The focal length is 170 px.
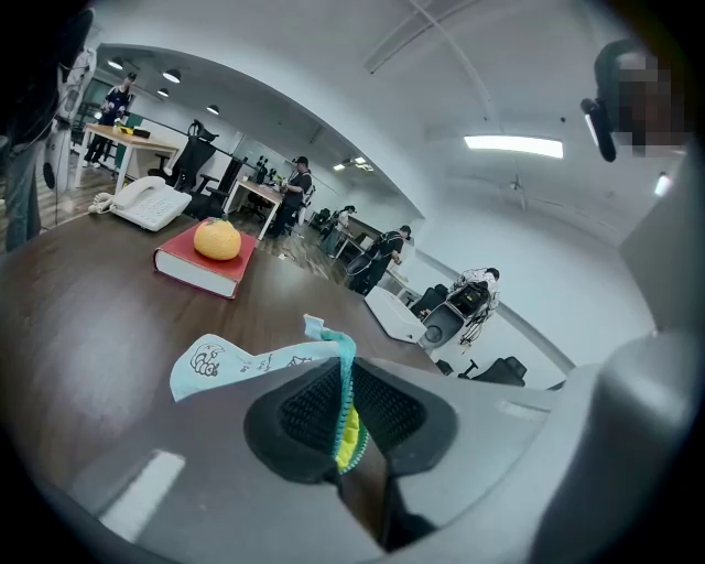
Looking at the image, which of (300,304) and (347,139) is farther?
(347,139)

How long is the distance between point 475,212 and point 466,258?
96.6 cm

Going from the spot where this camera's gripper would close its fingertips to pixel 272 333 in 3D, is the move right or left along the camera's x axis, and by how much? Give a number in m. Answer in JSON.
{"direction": "left", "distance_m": 0.156}

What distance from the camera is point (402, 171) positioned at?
106.64 inches

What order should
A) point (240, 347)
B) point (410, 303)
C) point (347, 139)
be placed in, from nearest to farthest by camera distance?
point (240, 347) < point (347, 139) < point (410, 303)

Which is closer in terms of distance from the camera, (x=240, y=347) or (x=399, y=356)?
(x=240, y=347)

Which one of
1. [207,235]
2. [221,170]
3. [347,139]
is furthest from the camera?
[347,139]

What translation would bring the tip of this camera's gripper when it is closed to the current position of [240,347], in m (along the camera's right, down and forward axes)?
(-0.182, 0.059, 0.119)

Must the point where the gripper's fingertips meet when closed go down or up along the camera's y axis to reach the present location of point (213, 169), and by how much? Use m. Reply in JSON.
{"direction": "up", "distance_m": 1.517}

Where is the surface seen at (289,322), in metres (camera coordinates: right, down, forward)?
(-0.134, 0.100, 0.357)

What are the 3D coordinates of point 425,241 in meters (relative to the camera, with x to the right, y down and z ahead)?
(1.630, -0.770, 3.263)

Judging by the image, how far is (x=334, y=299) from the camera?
2.001ft

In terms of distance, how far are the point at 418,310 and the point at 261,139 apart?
617.6cm

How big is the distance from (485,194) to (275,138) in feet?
18.77

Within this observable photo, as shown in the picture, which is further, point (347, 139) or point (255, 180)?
point (255, 180)

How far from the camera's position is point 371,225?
474.7cm

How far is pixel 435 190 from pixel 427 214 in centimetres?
56.3

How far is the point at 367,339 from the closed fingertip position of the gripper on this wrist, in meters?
0.41

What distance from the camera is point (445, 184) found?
10.134ft

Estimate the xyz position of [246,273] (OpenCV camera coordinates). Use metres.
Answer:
(-0.274, -0.012, 0.404)

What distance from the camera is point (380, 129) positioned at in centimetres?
221.3

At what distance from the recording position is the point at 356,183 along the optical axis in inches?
210.68

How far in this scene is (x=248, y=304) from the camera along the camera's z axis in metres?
0.32

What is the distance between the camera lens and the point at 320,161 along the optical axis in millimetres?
4815

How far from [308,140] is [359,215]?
3.00 metres

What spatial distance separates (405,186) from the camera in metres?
2.87

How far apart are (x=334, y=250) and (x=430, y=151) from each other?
3.45 metres
